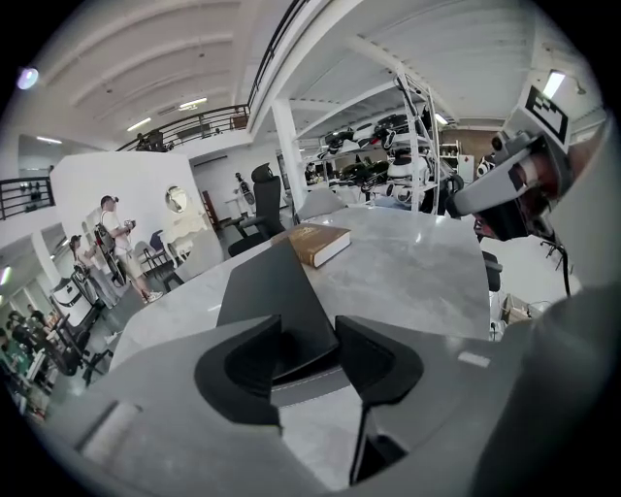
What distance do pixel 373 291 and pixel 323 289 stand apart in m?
0.100

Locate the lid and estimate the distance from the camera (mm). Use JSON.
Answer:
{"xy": [277, 306], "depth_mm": 123}

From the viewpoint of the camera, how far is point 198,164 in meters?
3.765

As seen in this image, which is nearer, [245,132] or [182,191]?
[182,191]

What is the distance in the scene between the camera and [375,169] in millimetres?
1375

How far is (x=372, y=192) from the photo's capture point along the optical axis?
51.17 inches

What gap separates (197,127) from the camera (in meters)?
3.058

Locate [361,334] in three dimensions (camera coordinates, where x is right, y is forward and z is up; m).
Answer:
(0.029, 0.071, -0.049)

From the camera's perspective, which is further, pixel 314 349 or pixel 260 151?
pixel 260 151

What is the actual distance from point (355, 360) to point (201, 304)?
1.329ft

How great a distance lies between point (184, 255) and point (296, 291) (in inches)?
131.44

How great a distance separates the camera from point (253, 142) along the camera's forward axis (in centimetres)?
398.7

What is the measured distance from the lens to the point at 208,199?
388.2cm

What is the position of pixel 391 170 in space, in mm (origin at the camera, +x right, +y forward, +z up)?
(720, 1109, 663)

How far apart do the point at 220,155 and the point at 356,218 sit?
5.536 metres

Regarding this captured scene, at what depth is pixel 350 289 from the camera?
11.23 inches

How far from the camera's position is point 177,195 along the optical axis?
229.9 cm

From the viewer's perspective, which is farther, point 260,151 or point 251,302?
point 260,151
